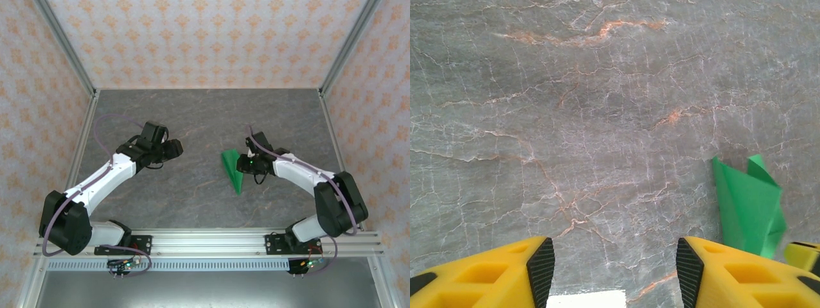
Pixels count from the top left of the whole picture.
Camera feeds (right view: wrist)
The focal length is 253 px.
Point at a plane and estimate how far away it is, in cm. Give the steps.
Location: (749, 208)
Endpoints: (719, 211), (780, 202)
Span in pixels = √((780 − 719)² + (211 − 202)²) = 62 px
Real span ≈ 6.4 cm
Distance from the camera = focal length × real span ÷ span in pixels = 253 × 6.4 ÷ 62 = 26.1 cm
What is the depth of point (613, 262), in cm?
23.7
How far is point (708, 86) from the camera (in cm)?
30.0
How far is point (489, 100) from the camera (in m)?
0.196
